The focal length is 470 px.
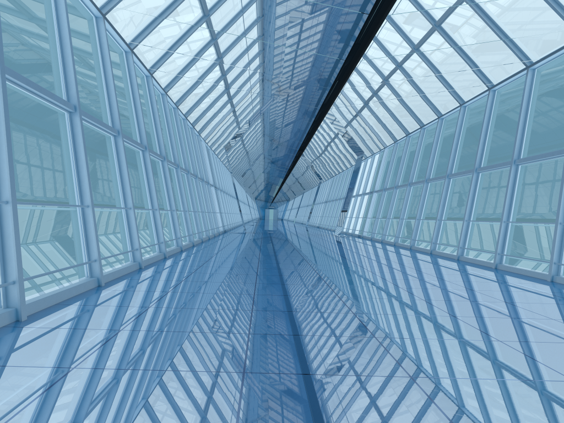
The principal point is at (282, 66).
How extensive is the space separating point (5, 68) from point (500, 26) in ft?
23.2

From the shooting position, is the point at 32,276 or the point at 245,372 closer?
the point at 245,372

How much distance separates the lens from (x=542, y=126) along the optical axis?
3639 centimetres

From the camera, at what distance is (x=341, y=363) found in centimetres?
304

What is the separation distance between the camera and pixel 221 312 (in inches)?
177

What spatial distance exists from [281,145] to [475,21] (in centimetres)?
1337

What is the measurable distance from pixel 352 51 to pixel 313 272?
3.83 m

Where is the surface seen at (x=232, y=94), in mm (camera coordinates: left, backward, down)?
(1368, -12795, 776)

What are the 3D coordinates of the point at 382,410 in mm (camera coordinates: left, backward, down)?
(-498, -2311, 1707)

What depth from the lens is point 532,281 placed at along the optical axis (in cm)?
773

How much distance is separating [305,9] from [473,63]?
4931mm

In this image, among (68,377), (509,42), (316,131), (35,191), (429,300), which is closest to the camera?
(68,377)

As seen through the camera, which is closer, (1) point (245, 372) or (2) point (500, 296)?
(1) point (245, 372)

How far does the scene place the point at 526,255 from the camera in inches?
1213

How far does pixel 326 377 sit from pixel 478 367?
1.08 metres

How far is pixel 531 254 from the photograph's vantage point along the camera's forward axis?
31.0 metres

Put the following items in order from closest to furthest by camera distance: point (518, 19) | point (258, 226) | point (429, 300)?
point (429, 300)
point (518, 19)
point (258, 226)

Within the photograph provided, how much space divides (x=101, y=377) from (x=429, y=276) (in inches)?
263

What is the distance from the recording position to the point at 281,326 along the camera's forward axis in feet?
13.1

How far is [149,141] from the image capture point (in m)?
24.6

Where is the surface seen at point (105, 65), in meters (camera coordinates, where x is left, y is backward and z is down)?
(3.30, -8.72, -0.01)

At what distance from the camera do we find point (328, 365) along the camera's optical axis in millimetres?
2976

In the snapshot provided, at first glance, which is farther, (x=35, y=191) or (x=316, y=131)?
(x=35, y=191)
